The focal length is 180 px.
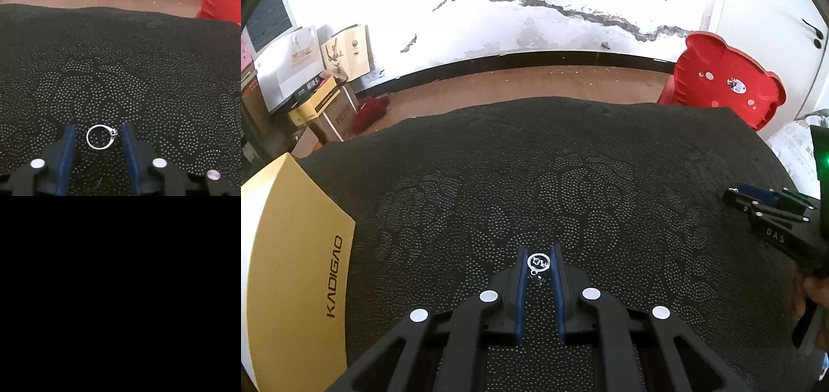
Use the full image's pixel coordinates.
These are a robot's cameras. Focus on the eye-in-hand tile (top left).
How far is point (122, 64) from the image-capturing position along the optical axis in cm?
16.3

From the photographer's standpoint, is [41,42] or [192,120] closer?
[192,120]

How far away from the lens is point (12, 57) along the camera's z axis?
0.16 meters

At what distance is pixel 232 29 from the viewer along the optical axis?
0.22m

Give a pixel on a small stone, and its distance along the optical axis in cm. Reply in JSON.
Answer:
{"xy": [113, 133], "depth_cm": 13.0}

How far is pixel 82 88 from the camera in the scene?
0.15 m

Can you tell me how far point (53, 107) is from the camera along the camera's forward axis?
0.446 feet

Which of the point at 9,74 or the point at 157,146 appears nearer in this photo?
the point at 157,146

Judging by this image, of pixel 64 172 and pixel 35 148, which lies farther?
pixel 35 148

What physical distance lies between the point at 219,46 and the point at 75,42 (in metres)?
0.17

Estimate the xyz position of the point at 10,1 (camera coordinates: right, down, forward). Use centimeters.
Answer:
(-80.2, -71.0, 100.9)

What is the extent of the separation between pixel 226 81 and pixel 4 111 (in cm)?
21.4

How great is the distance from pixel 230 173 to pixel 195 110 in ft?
0.20

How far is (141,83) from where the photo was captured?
155 mm

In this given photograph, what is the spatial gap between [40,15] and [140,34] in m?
0.13

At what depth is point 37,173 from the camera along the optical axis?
0.07 metres

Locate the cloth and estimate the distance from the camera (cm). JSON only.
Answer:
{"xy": [98, 69], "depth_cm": 15.8}

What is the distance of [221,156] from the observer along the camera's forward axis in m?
0.12

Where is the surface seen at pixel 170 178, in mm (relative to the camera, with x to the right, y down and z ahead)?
(22, 35, 72)
